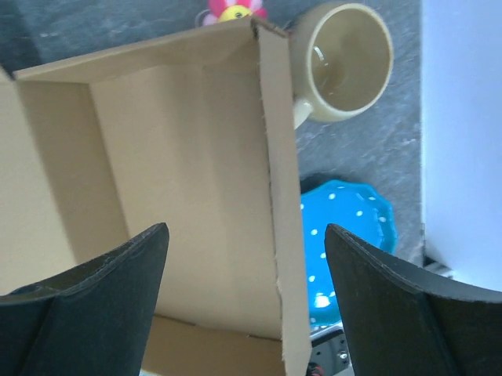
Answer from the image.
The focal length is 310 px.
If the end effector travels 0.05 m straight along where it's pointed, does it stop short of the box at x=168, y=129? yes
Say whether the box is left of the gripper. yes
